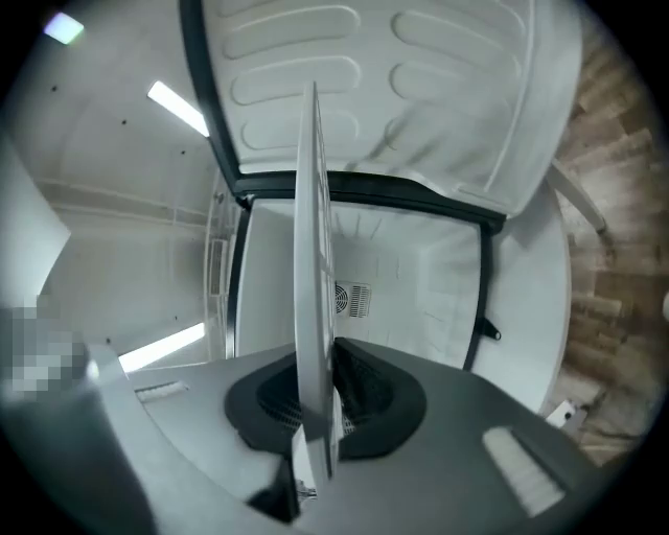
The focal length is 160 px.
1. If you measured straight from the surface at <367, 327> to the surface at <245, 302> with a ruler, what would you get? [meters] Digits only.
0.324
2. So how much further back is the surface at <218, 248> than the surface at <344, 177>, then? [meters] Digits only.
1.802
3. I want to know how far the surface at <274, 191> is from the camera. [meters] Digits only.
0.221
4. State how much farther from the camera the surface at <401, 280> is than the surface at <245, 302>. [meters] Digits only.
0.168
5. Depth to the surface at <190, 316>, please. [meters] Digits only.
1.937
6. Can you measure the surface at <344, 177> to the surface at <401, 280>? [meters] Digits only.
0.334
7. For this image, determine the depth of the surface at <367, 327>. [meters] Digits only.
0.425
